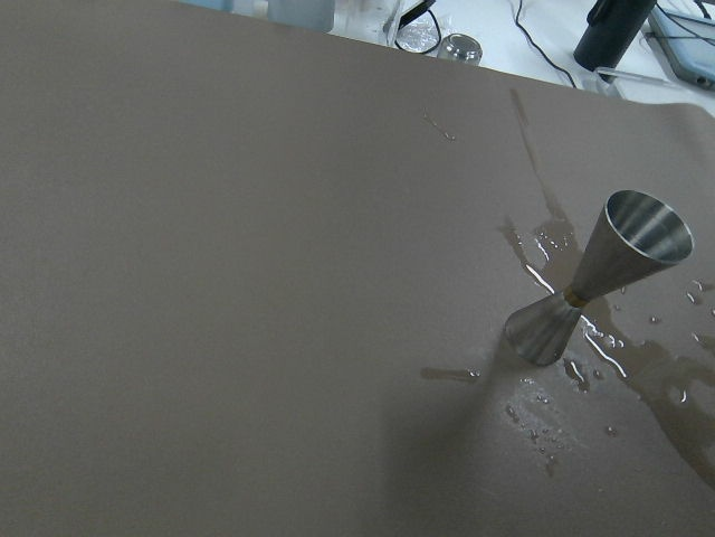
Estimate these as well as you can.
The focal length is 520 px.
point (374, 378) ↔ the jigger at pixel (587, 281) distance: 130 mm
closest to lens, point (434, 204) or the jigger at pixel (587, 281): the jigger at pixel (587, 281)
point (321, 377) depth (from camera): 296 mm
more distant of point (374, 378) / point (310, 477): point (374, 378)
